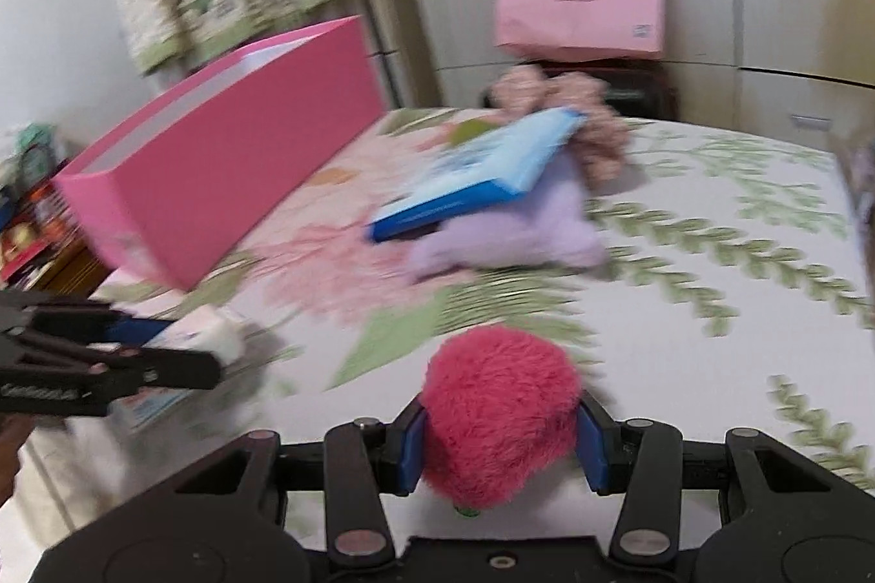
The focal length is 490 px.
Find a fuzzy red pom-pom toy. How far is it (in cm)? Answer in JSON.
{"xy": [502, 413], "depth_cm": 12.5}
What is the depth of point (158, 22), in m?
0.69
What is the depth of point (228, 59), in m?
0.45
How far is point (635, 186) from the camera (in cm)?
29.3
